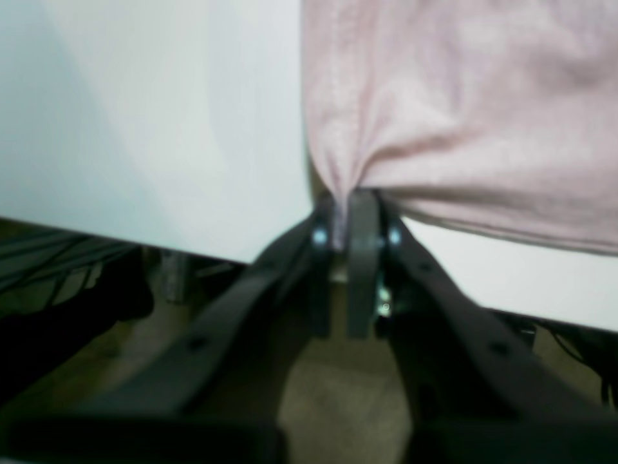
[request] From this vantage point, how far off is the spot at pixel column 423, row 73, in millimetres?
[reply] 114
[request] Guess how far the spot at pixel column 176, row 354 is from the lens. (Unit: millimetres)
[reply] 63
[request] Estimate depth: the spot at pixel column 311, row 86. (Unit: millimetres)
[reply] 116
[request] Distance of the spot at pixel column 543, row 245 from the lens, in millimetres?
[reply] 114
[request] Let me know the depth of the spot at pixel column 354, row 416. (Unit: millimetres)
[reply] 970
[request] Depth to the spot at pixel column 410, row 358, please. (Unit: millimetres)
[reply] 85
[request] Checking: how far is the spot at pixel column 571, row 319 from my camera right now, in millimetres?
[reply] 115
